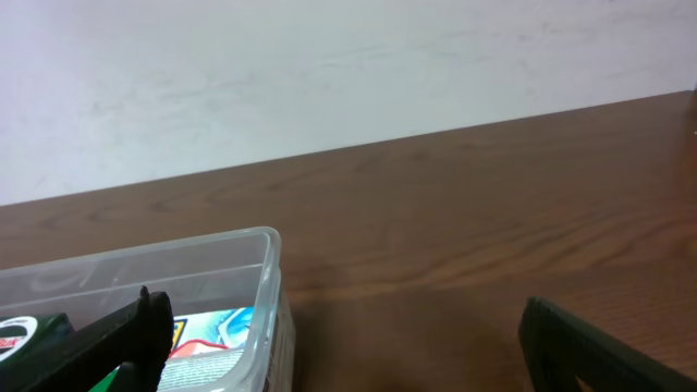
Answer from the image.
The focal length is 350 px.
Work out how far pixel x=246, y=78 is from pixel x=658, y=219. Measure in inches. About 21.6 inches, straight-line.
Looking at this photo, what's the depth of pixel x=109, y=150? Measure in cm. I'd estimate 62.1 centimeters.
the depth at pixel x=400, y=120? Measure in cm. Looks like 59.3 centimeters.
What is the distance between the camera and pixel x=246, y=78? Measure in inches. The depth is 22.0 inches.
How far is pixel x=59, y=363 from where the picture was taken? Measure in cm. Approximately 6.0 centimeters.
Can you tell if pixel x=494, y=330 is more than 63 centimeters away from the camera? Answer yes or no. no
